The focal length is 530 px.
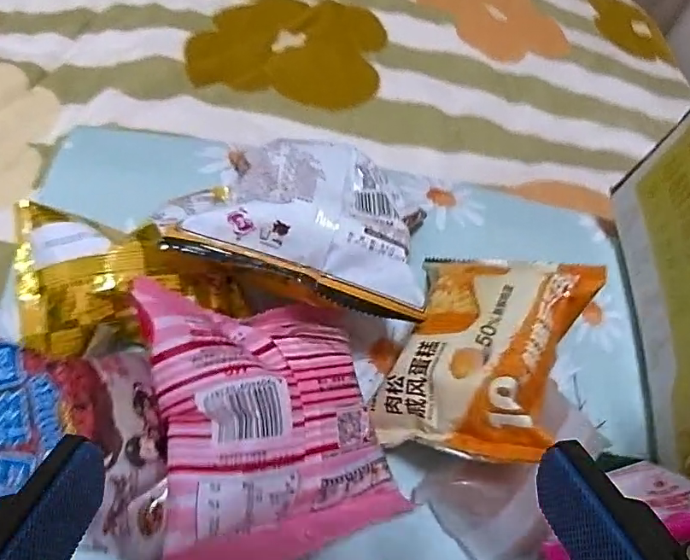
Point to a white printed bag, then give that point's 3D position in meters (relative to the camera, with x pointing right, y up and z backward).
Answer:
[306, 216], at (-0.016, 0.027, -0.225)

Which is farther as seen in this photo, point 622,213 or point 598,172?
point 598,172

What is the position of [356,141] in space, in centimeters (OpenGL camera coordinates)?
(1.4, 16.2, -60.0)

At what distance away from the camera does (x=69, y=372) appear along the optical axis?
17.3 centimetres

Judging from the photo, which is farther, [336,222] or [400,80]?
[400,80]

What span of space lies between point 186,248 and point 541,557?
0.224 m

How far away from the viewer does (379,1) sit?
2.484ft

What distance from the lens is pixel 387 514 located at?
0.750 feet

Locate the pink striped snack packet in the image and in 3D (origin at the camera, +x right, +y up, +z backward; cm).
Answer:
(262, 445), at (-2.9, -5.9, -17.9)

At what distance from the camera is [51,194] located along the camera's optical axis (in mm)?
276

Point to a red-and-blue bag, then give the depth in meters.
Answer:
(8, 419), 0.156 meters

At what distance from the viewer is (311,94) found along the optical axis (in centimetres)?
61.7

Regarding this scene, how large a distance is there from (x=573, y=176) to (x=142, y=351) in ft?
1.989

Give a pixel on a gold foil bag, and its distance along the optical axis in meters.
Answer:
(66, 276), 0.208 meters

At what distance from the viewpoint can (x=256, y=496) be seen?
0.175 m

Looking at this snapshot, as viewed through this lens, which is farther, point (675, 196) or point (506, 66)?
point (506, 66)

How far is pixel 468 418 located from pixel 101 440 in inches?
5.76

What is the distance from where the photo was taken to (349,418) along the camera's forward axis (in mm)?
208

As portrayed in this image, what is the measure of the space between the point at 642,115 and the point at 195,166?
801mm

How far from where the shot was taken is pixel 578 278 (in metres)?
0.243

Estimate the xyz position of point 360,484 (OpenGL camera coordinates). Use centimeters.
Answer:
(0.7, -8.7, -21.4)
